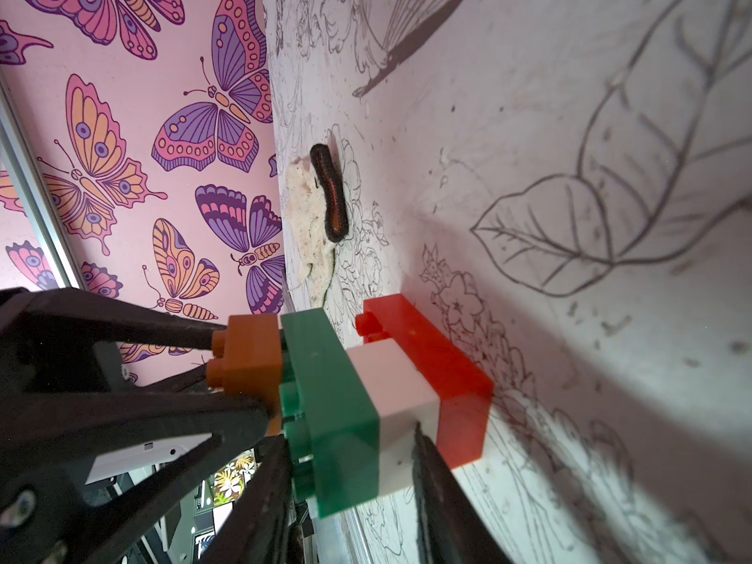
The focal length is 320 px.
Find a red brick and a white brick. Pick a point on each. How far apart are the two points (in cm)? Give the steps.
Red brick: pixel (441, 356), depth ≈ 11.0 cm
White brick: pixel (392, 385), depth ≈ 9.7 cm
Gap in the image plane ≈ 1.9 cm
Depth gap = 11.0 - 9.7 = 1.3 cm
Distance = sqrt(gap in the image plane^2 + depth gap^2) = sqrt(1.9^2 + 1.3^2) = 2.3 cm
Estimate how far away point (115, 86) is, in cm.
49.2
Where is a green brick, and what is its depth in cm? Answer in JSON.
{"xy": [329, 391], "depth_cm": 9.5}
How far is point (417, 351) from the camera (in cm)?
11.2
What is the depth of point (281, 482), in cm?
7.9
